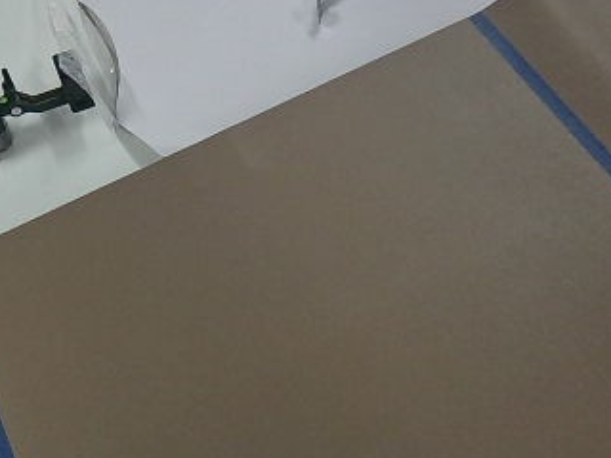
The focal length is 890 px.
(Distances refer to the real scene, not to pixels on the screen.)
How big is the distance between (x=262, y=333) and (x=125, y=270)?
9.6 centimetres

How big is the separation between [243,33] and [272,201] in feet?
0.814

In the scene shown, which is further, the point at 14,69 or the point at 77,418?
the point at 14,69

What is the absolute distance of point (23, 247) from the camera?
553 millimetres

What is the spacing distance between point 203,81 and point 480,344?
343 millimetres

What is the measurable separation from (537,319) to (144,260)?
0.766ft

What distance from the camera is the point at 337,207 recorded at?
1.843 feet

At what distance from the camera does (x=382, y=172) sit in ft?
1.882

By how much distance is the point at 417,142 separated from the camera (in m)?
0.584

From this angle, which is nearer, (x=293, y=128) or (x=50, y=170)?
(x=293, y=128)

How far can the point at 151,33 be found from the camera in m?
0.764

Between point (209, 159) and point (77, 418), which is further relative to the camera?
point (209, 159)

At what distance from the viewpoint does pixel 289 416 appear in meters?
0.495

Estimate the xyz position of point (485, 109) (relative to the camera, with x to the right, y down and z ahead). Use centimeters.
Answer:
(11.5, -7.7, 59.5)

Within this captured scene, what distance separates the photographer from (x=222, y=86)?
0.733 metres

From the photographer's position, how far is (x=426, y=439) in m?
0.488

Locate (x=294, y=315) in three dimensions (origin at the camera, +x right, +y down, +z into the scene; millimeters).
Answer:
(-6, 51, 525)

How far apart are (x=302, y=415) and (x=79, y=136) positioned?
338 mm

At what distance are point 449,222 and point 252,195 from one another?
0.400 ft

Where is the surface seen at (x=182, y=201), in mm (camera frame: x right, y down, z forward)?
(-79, -18, 567)

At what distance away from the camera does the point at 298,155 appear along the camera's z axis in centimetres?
58.2

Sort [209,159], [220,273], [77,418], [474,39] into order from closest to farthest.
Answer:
[77,418] → [220,273] → [209,159] → [474,39]

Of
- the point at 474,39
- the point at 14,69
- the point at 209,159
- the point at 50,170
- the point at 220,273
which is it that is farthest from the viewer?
the point at 14,69
